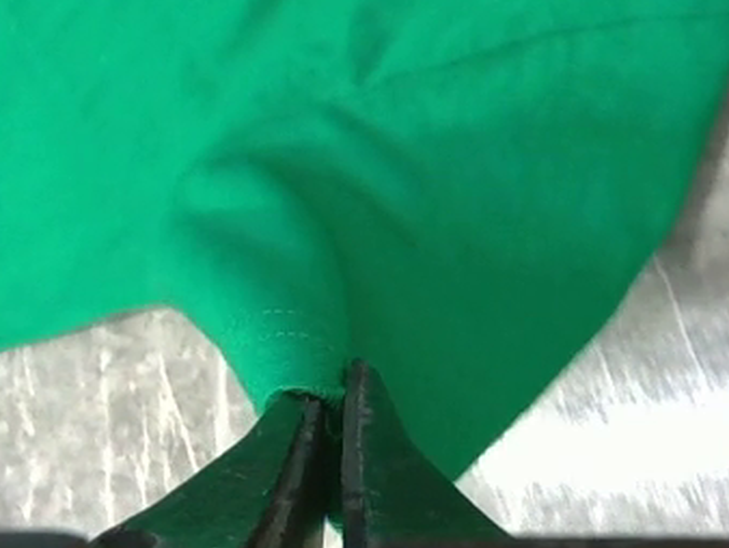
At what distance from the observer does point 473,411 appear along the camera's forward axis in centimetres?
22.3

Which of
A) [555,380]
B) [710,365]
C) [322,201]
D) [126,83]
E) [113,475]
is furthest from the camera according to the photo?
[113,475]

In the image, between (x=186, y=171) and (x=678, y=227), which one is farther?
(x=186, y=171)

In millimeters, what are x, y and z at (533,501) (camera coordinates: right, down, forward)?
(46, 61, 227)

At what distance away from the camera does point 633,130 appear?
0.19 meters

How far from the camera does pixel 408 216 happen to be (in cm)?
22.6

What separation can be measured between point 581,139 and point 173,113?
16.4cm

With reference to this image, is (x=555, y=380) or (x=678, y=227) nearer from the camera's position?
(x=678, y=227)

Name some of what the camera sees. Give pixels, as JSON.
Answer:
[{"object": "green t-shirt", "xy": [287, 318]}]

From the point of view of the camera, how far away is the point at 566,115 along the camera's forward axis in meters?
0.20

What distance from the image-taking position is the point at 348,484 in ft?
0.30

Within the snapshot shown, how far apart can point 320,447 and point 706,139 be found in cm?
12.0

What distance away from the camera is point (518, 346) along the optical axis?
21.4 cm

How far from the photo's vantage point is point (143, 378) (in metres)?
0.35

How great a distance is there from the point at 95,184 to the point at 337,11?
15.2 cm

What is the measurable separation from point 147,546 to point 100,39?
29.7cm

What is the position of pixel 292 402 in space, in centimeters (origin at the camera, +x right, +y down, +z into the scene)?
(-1.0, 1.8, 12.2)

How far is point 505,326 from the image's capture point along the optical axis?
0.21 m
